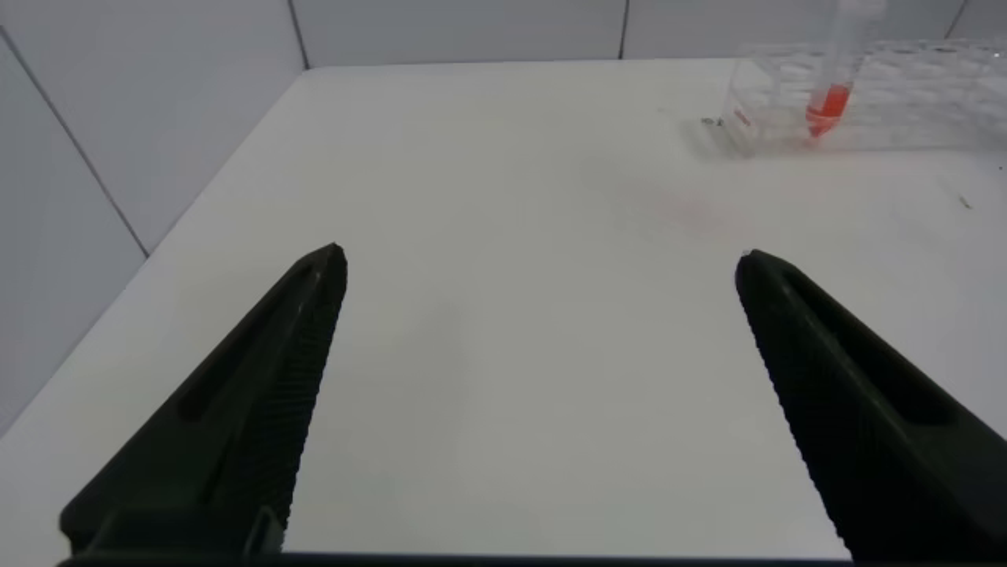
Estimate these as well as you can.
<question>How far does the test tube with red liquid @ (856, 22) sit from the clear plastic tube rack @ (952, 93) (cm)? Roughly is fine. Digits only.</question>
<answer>23</answer>
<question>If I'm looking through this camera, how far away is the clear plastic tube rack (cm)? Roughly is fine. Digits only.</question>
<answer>51</answer>
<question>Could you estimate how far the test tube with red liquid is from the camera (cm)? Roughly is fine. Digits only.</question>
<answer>39</answer>
